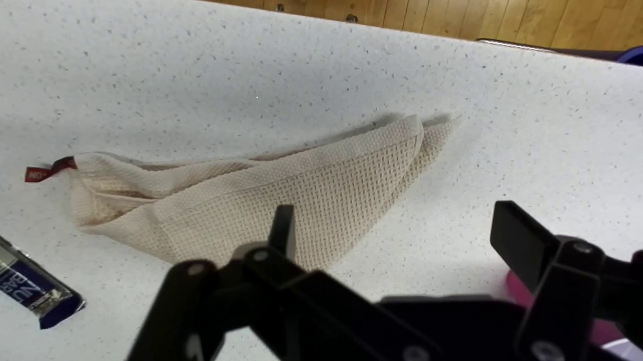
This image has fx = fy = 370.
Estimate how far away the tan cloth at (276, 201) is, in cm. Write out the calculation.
Physical size ≈ 28.4 cm
Edges: (77, 225), (406, 187)
Apparent size = √((406 - 77)² + (225 - 187)²) = 331 px
Distance from the camera = focal length · physical size / apparent size = 370 · 28.4 / 331 = 31.7 cm
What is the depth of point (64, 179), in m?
0.316
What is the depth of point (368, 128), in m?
0.307
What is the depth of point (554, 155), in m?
0.329
